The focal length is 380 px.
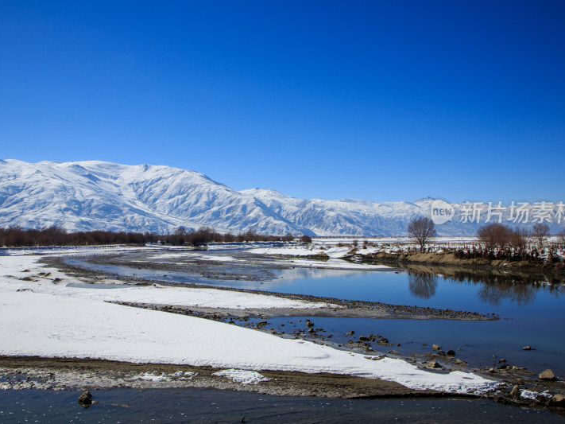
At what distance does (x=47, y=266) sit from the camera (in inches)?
2110

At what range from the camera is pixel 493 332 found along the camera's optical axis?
63.1 feet

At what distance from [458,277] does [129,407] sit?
44.0 meters

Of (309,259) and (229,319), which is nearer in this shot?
(229,319)

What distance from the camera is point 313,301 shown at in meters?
27.6

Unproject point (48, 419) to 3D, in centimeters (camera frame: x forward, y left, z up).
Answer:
(954, 580, -514)

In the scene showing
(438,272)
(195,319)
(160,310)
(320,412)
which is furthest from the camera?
(438,272)

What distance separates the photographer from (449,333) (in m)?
18.8

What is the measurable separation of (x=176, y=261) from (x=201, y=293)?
142 feet

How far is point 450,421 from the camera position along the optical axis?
9553 millimetres

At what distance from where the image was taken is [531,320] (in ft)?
73.6

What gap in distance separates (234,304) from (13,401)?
15425 millimetres

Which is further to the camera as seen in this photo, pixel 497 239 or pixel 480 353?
pixel 497 239

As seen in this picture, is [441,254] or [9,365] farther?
[441,254]

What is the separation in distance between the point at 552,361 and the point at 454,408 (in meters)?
6.85

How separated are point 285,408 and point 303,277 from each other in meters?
34.9

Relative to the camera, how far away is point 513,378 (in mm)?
12376

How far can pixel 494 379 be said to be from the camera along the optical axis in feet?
39.6

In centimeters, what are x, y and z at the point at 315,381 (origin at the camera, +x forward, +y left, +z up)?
(1209, -104, -539)

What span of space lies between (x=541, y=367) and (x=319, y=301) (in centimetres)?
1556

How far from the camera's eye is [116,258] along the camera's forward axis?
7911 centimetres

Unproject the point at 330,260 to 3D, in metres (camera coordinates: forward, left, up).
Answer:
(71.65, -9.14, -9.21)

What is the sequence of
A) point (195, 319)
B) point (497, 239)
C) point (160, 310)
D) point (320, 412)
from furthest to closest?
point (497, 239)
point (160, 310)
point (195, 319)
point (320, 412)
